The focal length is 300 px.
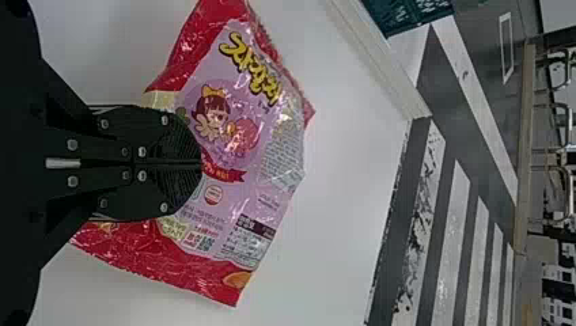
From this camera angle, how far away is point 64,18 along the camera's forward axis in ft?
0.69

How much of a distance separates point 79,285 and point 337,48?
1.311ft

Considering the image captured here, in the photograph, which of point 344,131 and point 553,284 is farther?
point 553,284

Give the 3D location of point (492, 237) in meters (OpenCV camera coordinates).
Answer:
(2.729, 1.030, 3.997)

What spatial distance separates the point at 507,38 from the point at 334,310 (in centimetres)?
642.3

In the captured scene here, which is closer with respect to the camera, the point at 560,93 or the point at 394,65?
the point at 394,65

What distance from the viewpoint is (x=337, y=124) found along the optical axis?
0.42m

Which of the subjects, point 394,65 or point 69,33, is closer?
point 69,33

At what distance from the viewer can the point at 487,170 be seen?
387.7 centimetres

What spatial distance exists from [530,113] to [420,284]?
17.708ft

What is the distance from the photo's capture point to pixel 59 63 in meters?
0.21

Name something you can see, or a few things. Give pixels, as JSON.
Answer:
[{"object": "bag", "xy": [272, 154]}]

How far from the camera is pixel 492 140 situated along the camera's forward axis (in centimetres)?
412.3

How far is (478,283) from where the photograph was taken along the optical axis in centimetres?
348.1

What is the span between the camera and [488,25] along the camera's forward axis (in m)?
4.19

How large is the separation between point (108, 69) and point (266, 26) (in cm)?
18.0

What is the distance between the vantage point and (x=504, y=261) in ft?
14.54

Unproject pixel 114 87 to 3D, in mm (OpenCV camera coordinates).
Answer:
(-140, -58, 231)
